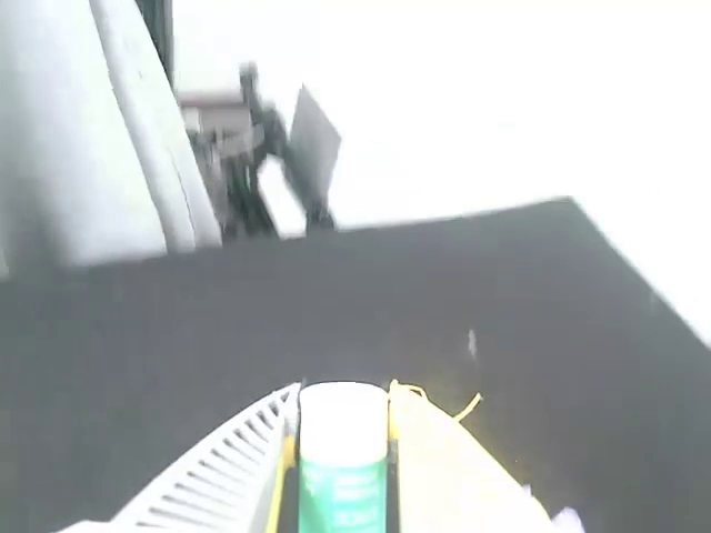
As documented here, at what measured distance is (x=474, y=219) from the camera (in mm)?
619

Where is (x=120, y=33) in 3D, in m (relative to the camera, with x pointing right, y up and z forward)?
(-0.227, 0.233, 0.519)

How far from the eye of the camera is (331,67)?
4.416 ft

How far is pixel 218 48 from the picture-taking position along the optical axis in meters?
1.702

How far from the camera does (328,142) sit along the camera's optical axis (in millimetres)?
1427

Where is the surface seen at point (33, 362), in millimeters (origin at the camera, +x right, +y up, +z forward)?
(-238, -77, 390)

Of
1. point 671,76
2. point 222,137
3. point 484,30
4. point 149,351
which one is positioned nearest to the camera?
point 149,351

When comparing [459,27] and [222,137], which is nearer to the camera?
[459,27]

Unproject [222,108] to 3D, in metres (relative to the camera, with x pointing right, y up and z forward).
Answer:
(-0.424, 0.542, 1.787)

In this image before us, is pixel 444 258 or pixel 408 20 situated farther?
pixel 408 20

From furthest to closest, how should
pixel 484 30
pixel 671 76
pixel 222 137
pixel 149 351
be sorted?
pixel 222 137
pixel 484 30
pixel 671 76
pixel 149 351

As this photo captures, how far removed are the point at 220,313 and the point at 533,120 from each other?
0.600 meters

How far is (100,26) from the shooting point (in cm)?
49.8

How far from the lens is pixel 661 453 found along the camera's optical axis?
464 millimetres

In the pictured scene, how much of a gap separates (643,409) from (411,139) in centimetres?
73.3

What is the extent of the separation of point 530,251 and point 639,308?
13.7 cm

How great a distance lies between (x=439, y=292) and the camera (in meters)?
0.526

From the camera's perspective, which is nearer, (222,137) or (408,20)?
(408,20)

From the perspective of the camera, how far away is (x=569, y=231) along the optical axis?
0.652 m

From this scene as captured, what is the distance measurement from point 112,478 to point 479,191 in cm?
76.3

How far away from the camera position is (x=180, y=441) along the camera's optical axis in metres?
0.378

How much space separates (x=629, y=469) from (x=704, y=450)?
9.6 centimetres

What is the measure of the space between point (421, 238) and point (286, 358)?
0.734 ft
